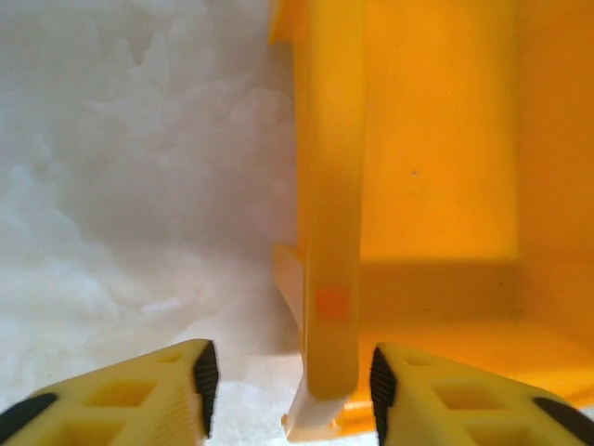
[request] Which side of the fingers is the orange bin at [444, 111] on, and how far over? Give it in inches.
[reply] 2.5 in right.
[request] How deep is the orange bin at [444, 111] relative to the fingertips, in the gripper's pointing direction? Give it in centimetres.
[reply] 9.1 cm.
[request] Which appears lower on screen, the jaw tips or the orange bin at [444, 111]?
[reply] The jaw tips.
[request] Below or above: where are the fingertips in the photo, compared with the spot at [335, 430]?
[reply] Above.
